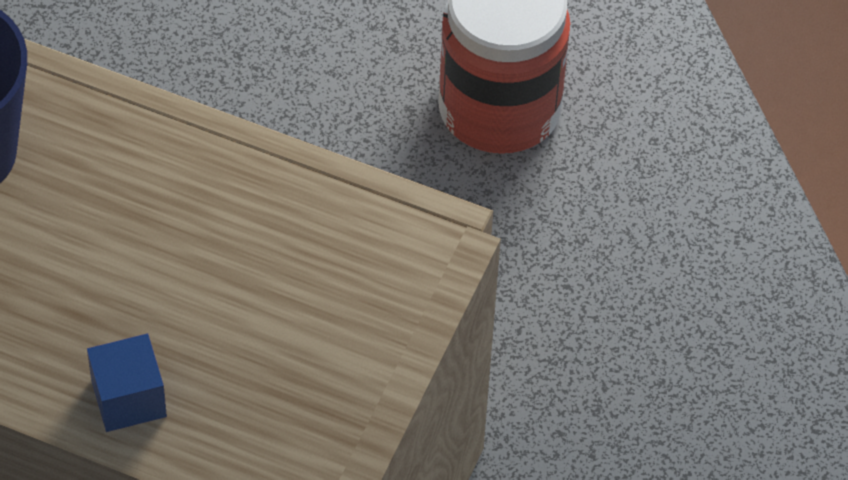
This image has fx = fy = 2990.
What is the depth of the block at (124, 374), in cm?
140.7
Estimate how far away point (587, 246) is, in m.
1.702
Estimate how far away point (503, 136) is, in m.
1.714
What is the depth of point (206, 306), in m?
1.429
